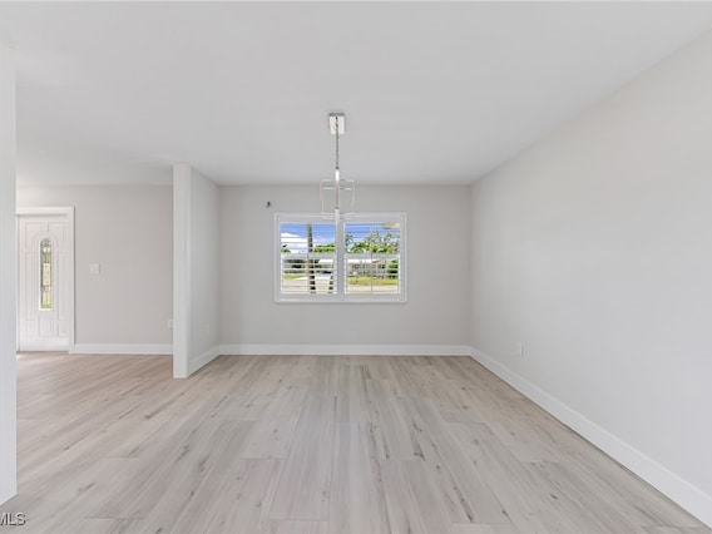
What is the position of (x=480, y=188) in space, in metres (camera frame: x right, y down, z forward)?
(1.66, -1.04, 5.08)

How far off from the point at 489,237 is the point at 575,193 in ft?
5.86

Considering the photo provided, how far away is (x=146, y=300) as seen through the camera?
5263 mm

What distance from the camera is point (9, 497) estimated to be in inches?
74.6

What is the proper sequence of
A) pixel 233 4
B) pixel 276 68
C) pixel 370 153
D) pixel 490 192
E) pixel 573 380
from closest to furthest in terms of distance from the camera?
pixel 233 4 → pixel 276 68 → pixel 573 380 → pixel 370 153 → pixel 490 192

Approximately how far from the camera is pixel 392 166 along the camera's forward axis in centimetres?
435

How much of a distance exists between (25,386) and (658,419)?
541 centimetres

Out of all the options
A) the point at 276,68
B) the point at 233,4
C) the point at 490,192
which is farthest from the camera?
the point at 490,192

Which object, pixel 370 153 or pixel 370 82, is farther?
pixel 370 153

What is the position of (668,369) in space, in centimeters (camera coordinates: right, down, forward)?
(172, 56, 215)

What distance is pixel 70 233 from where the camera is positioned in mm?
5287

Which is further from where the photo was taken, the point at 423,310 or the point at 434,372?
the point at 423,310

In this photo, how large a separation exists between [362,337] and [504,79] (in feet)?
12.4

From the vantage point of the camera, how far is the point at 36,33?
1.85m

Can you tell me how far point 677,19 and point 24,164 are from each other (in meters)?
5.93

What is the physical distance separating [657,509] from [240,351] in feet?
15.0

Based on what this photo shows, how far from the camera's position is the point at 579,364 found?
2923mm

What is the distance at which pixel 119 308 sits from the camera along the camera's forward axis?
526 centimetres

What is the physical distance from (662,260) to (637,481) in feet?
4.22

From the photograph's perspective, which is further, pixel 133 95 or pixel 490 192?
pixel 490 192

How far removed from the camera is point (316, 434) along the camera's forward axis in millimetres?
2769

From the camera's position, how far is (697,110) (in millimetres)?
1999

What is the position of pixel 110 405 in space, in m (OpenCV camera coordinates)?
(-2.21, 1.25, 3.28)
